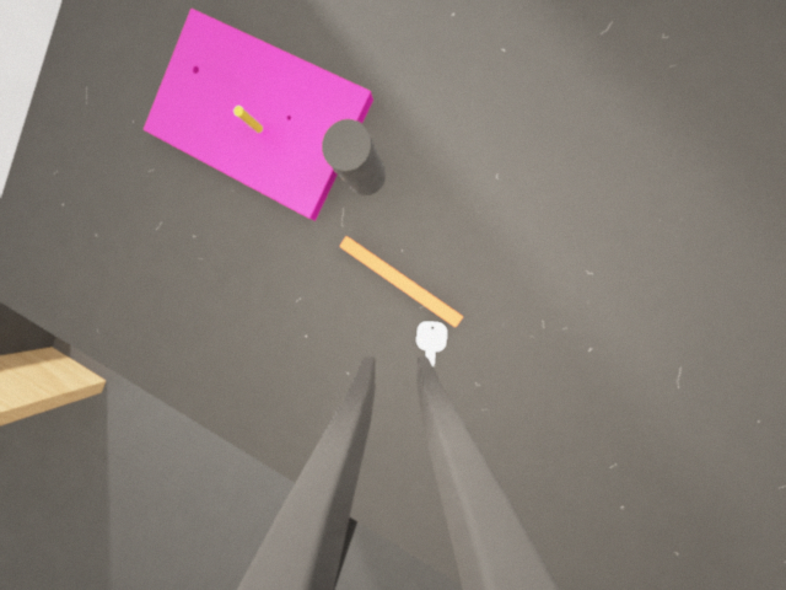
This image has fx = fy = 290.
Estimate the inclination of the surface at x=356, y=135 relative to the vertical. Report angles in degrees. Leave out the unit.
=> 90
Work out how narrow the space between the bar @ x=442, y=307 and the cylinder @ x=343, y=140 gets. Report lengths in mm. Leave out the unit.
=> 42
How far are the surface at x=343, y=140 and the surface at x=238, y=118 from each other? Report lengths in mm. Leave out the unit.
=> 142
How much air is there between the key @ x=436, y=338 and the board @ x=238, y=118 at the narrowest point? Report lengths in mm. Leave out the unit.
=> 145
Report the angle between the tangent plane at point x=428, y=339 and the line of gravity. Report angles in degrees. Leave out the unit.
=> 90
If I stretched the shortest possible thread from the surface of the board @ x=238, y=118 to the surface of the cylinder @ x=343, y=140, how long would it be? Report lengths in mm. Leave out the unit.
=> 7
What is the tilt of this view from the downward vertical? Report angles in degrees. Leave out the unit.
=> 9
